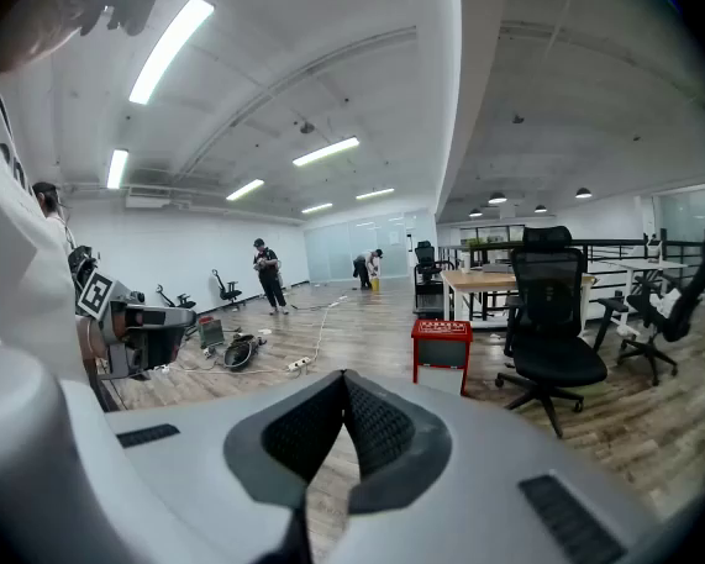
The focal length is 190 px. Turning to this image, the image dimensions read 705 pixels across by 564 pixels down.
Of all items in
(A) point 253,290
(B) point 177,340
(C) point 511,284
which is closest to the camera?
(B) point 177,340

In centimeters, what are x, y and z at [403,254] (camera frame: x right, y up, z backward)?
(181.9, 97.0, -654.0)

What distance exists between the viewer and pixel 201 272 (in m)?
4.058

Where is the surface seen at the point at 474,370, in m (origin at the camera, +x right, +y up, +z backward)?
(1.021, -0.739, -1.322)

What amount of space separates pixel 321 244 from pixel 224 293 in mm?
4049

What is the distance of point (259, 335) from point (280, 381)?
4.550ft

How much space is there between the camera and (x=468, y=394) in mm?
1093

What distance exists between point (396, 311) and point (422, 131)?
3888mm

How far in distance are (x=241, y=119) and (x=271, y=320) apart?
349.3cm

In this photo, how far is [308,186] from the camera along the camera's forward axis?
19.216 feet

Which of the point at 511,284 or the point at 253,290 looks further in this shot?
the point at 253,290

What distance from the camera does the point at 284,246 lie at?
267.67 inches

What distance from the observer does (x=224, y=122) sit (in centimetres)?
197.9

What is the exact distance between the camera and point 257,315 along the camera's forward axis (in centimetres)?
373.8

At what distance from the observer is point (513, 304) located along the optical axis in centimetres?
77.5

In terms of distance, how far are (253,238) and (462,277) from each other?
6025 millimetres

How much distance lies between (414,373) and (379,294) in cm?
334.9

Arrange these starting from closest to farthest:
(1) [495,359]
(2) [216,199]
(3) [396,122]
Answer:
(1) [495,359]
(3) [396,122]
(2) [216,199]

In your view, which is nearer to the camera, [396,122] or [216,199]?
[396,122]

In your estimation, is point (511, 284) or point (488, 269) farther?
point (488, 269)

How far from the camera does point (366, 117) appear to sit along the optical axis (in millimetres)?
2866

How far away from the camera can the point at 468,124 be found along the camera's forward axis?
1262 mm

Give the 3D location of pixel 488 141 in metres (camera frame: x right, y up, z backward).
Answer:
(3.070, 3.123, -3.051)
